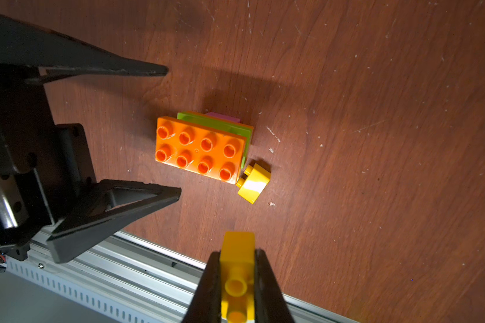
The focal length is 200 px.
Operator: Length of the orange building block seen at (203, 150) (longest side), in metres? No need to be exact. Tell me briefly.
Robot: Somewhere around 0.07 m.
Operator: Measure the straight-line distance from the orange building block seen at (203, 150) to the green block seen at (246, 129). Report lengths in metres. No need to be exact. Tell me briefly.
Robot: The distance is about 0.04 m.
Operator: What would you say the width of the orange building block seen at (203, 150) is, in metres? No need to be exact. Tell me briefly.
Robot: It measures about 0.04 m.
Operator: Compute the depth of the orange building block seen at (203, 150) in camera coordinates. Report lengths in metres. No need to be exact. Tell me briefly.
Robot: Looks like 0.15 m.
